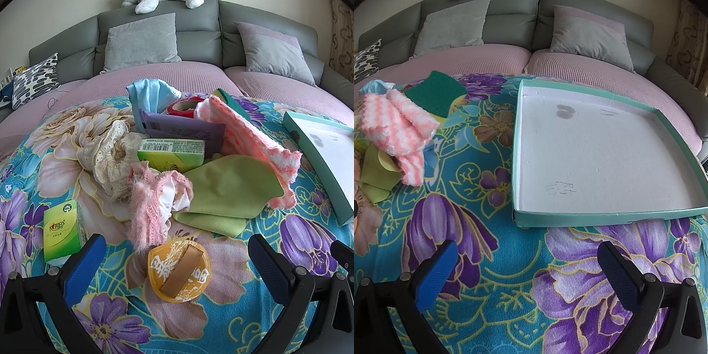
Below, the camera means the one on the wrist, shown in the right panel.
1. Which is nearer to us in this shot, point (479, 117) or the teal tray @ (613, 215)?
That's the teal tray @ (613, 215).
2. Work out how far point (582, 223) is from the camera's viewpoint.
The camera is 12.4 centimetres from point (582, 223).
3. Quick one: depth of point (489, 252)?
It's about 11.9 centimetres away.
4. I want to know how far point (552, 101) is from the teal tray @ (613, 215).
My estimate is 21.0 centimetres.
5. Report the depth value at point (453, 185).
Estimated at 15.1 centimetres.
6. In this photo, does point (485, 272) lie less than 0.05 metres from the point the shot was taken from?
no
